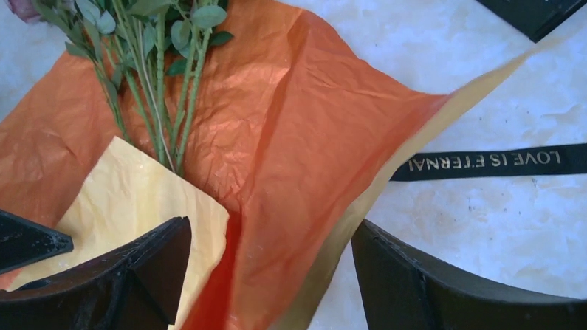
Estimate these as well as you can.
Say whether the black ribbon near (557,159) is left of the gripper. Return a boolean.
Answer:
False
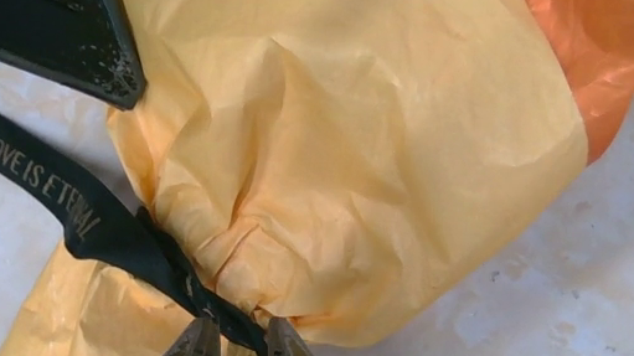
Say whether the black ribbon is left of the gripper. Return a boolean.
Answer:
True
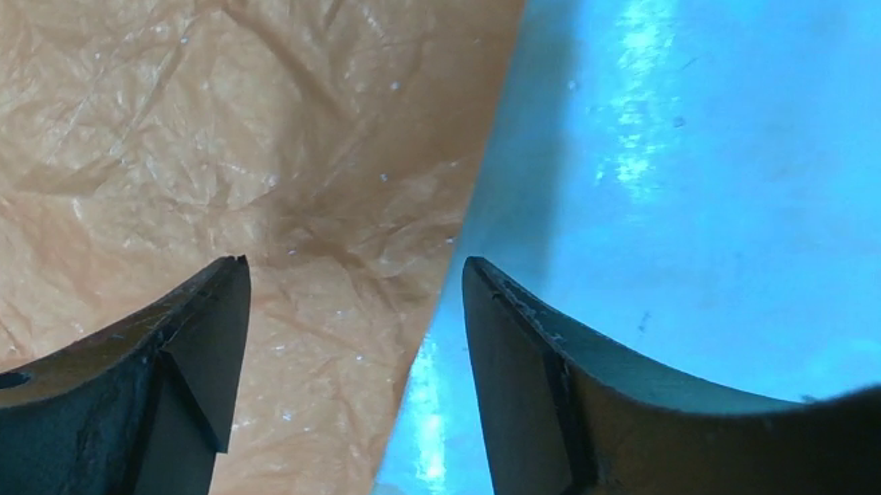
Say whether the paper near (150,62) is left of the gripper. Return a boolean.
Answer:
True
